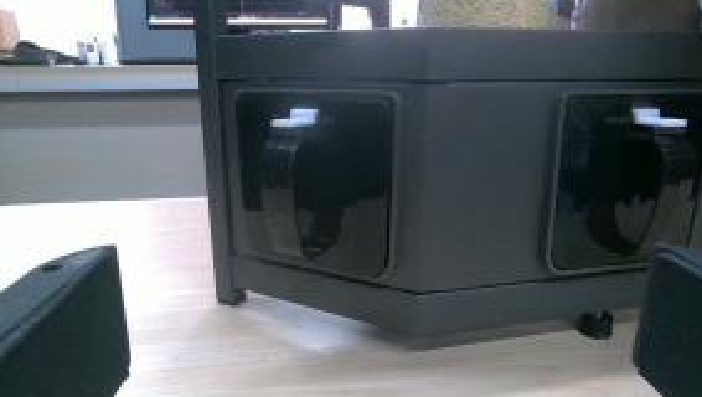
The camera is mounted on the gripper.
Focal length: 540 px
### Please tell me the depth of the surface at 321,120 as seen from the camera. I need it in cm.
25 centimeters

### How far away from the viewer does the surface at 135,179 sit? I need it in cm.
156 centimeters

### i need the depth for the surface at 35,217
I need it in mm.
510 millimeters

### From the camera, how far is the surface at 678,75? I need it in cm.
26 centimeters

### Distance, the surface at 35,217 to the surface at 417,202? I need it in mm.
434 millimeters

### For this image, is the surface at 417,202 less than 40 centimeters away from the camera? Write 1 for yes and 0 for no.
1

